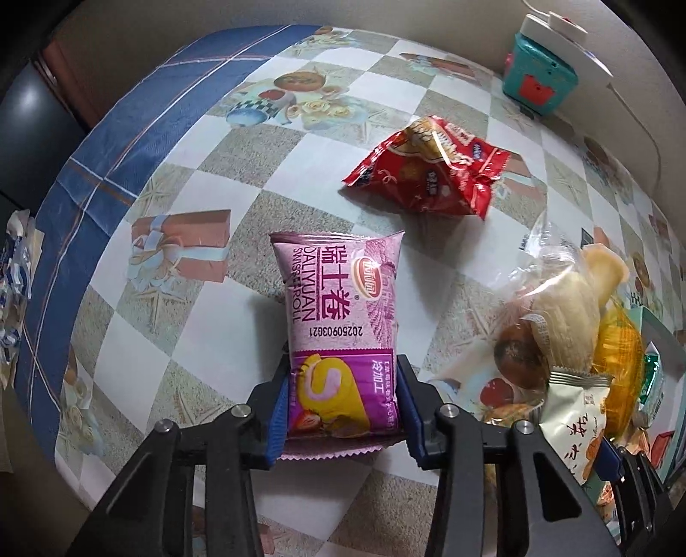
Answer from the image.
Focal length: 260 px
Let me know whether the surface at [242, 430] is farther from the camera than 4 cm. Yes.
